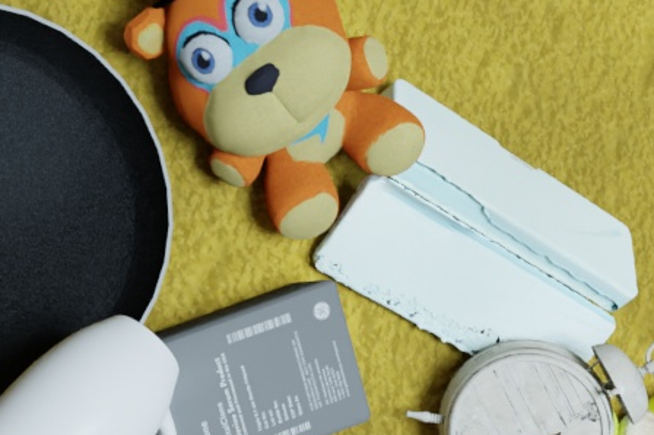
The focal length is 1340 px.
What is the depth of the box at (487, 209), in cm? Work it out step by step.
Edges: (362, 182), (611, 335)
Real size ≈ 17.7 cm
Size in pixels = √((611 - 362)² + (335 - 182)²) = 292 px
Distance = focal length · real size / size in pixels = 1340 · 17.7 / 292 = 81.2 cm
